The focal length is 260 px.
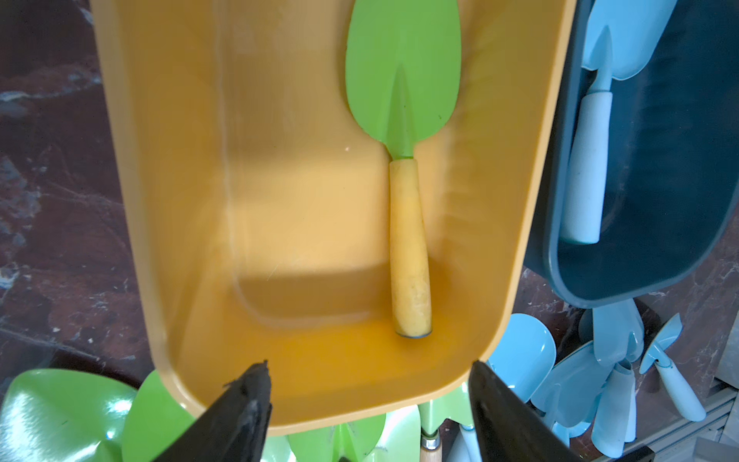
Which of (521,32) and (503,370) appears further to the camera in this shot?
(503,370)

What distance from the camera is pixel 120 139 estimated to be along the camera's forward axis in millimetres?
79

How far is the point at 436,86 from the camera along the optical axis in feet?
0.513

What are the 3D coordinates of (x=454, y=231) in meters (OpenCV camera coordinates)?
(0.058, 0.001, 0.173)

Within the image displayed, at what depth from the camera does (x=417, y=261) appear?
15.6cm

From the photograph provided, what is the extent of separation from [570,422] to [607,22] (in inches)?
13.81

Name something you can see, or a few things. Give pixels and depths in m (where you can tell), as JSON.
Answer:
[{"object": "green shovel blade", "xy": [60, 408]}, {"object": "yellow bin", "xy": [180, 200]}, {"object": "yellow box", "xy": [312, 288], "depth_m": 0.172}]

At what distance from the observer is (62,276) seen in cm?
13.4

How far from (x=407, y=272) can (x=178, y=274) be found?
4.43 inches

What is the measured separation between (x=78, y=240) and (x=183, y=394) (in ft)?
0.328

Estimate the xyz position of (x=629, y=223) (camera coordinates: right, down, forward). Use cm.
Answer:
(23.5, -0.5, 23.2)

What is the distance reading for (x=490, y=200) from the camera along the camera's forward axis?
0.483 feet

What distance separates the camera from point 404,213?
15.7cm

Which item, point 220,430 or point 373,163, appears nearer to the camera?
point 220,430

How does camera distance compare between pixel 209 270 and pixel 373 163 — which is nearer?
pixel 209 270

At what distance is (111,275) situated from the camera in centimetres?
14.1

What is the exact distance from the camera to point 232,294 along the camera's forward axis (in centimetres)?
15.4
